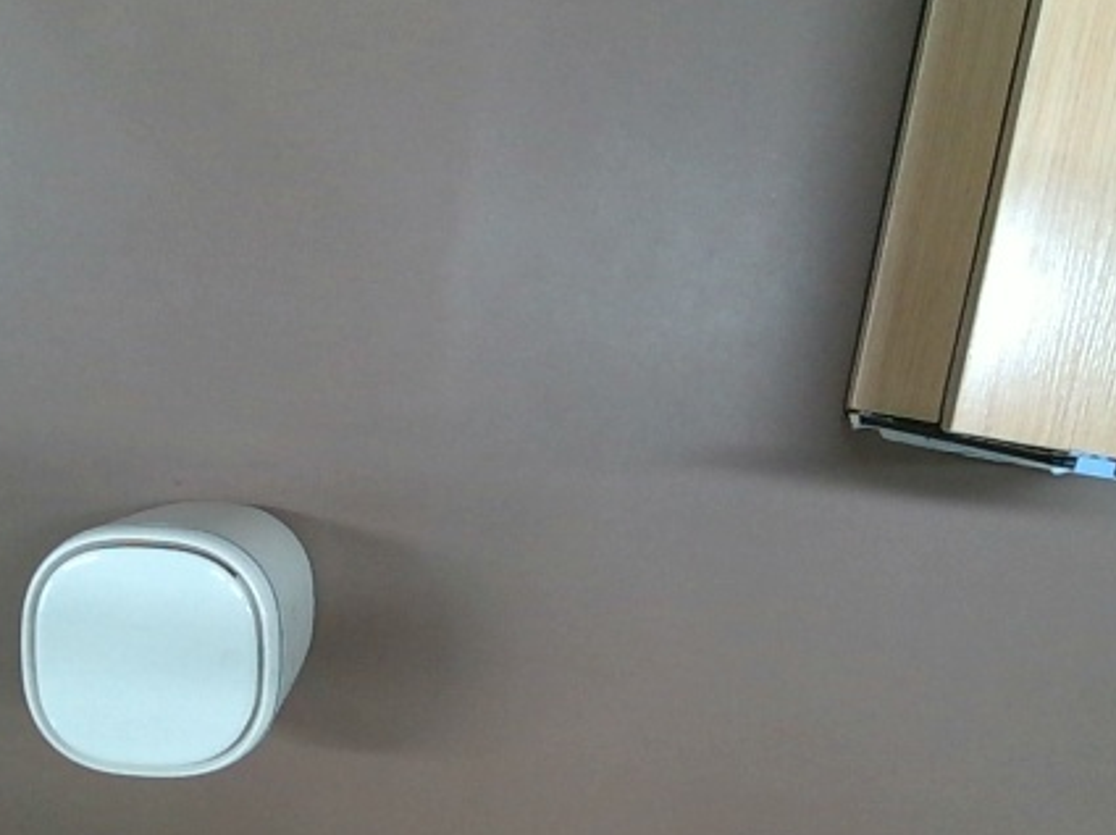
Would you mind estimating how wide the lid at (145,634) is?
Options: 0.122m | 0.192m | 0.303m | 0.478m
0.122m
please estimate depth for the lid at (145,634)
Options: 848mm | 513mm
513mm
